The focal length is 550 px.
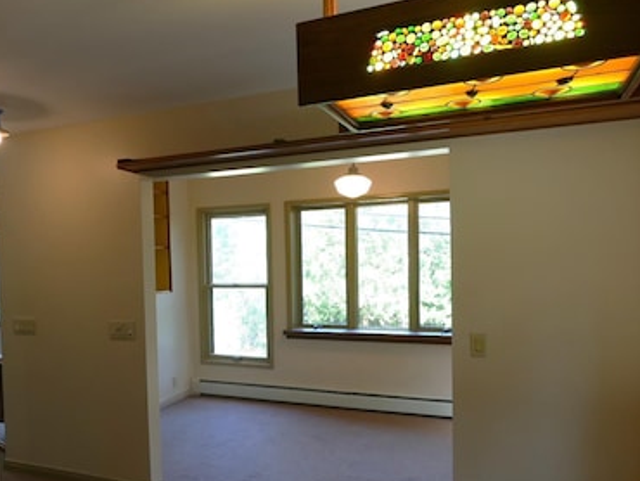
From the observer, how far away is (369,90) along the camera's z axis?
46.2 inches

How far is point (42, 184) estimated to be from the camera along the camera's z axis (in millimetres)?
3640

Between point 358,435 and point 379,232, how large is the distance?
1979 millimetres

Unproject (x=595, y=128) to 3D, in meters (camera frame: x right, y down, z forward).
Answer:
(1.19, -0.48, 2.62)

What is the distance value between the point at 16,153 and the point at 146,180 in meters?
1.09

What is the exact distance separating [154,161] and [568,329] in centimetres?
239

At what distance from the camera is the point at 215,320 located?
6.09m

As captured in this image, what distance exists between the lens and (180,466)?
3954 mm

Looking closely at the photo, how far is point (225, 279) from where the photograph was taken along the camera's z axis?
6067mm

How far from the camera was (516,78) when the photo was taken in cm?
120

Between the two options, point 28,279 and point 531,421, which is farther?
point 28,279

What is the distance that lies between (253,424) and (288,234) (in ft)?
6.44

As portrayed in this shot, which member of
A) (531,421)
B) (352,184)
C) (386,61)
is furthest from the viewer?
(352,184)

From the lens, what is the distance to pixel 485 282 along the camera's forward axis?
9.06ft

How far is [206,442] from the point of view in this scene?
4.50 meters

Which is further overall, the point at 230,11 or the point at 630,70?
the point at 230,11

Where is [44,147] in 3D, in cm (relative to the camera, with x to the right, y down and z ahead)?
(-192, -64, 366)

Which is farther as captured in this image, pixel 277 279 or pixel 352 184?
pixel 277 279

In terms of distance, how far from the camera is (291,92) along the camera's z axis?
10.5ft

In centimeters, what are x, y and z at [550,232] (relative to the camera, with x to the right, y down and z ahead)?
(104, -2, 267)

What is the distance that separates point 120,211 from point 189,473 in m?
1.96

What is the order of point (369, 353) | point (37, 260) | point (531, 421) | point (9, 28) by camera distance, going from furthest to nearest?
point (369, 353), point (37, 260), point (531, 421), point (9, 28)

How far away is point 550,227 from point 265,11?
159cm
